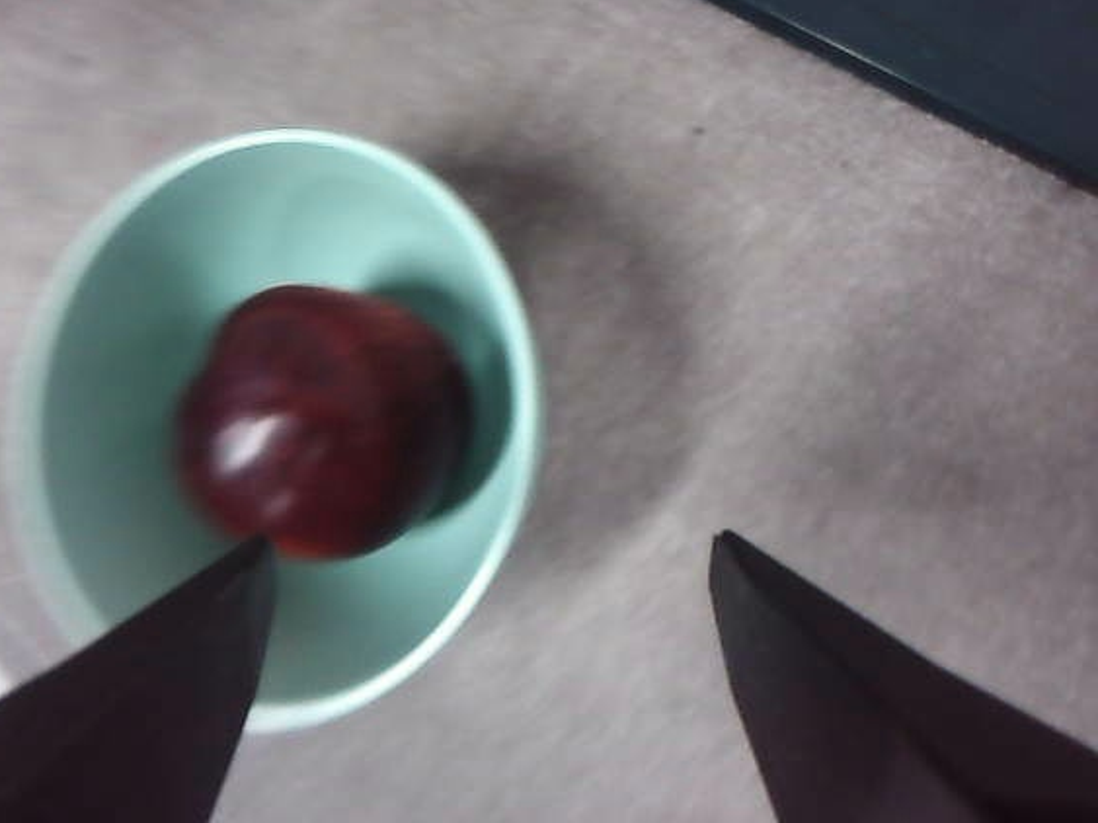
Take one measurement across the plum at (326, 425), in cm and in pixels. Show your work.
Physical span ≈ 5.7 cm
Opposite edges: (206, 360), (437, 486)
Apparent span = sqrt((437 - 206)^2 + (486 - 360)^2) = 263 px
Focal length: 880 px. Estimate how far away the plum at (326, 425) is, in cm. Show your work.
Distance = focal length * physical span / apparent span = 880 * 5.7 / 263 = 19.1 cm
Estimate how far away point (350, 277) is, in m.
0.229
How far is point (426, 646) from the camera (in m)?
0.164
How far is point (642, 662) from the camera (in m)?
0.205
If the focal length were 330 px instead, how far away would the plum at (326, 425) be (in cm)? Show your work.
Distance = focal length * physical span / apparent span = 330 * 5.7 / 263 = 7.2 cm
